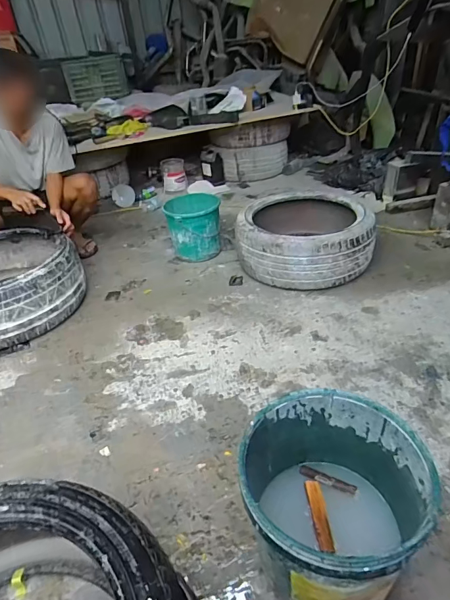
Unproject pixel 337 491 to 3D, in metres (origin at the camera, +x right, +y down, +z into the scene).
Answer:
(0.232, 0.394, 0.825)

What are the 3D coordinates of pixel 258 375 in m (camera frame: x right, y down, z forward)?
(0.107, 0.245, 1.290)

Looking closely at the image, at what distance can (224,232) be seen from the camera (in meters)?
2.299

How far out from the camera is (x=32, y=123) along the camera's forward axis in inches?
73.71

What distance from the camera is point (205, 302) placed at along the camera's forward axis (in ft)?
5.491

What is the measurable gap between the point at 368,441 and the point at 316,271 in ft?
2.955

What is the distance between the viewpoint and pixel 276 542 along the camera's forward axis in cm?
57.9

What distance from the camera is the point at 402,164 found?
2.184 m

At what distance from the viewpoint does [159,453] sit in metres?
1.075

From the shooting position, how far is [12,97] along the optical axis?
1760mm

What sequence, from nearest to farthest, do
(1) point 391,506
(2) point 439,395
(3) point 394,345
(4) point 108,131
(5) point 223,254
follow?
(1) point 391,506
(2) point 439,395
(3) point 394,345
(5) point 223,254
(4) point 108,131

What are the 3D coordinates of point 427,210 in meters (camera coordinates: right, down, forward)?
(1.025, -0.452, 2.028)

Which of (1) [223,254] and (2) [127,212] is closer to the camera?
(1) [223,254]

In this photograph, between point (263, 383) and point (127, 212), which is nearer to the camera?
point (263, 383)

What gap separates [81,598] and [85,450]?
361 mm

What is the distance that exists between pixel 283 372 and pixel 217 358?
232 millimetres

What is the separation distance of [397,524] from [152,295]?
1.252 meters

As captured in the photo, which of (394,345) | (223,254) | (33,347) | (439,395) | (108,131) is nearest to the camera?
(439,395)

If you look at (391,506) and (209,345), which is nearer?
(391,506)

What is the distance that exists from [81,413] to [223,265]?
95.6 cm

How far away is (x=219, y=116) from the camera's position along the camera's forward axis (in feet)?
8.116

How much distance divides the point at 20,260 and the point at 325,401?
1.725 meters

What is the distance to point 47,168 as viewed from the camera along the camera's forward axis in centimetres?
199.4
